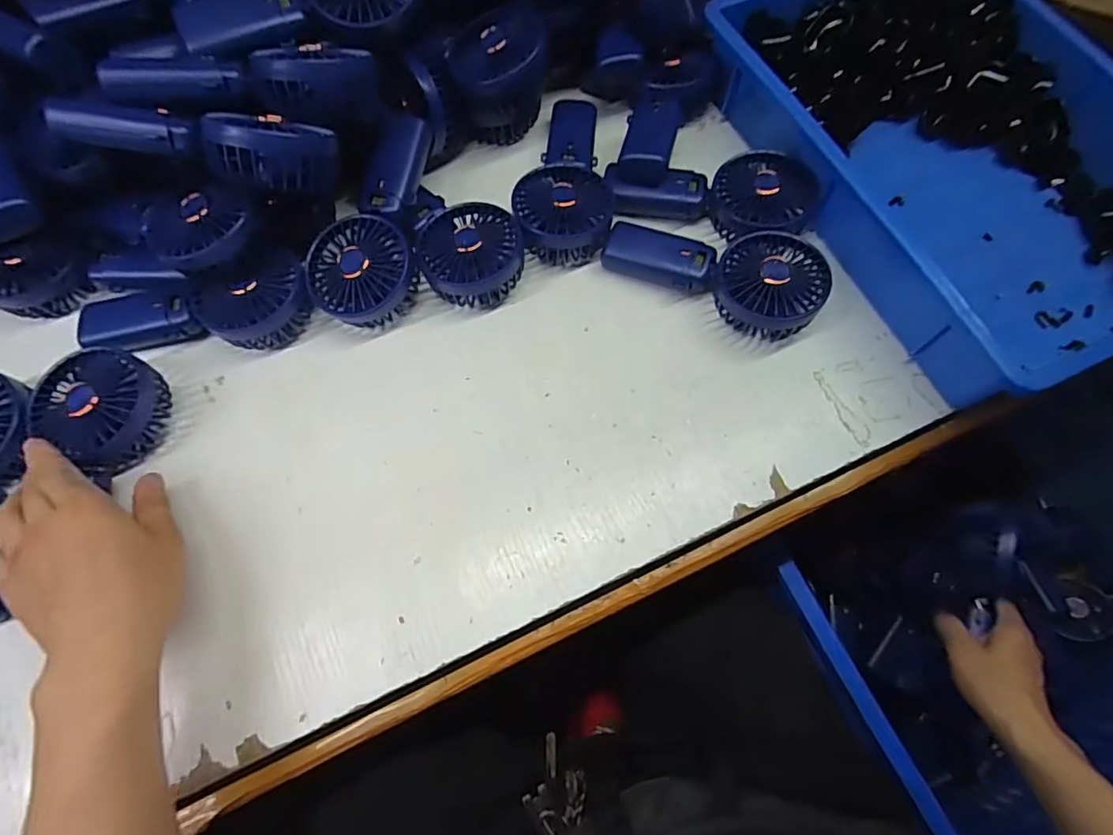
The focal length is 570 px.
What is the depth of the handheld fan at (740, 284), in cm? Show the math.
Opposite edges: (614, 223), (815, 317)
Real span ≈ 18.5 cm
Span in pixels = √((815 − 614)² + (317 − 223)²) = 222 px
Depth = focal length × real span / span in pixels = 570 × 18.5 / 222 = 47.5 cm
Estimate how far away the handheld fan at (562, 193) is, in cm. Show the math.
Opposite edges: (556, 102), (586, 263)
Real span ≈ 14.8 cm
Span in pixels = √((586 − 556)² + (263 − 102)²) = 164 px
Depth = focal length × real span / span in pixels = 570 × 14.8 / 164 = 51.4 cm
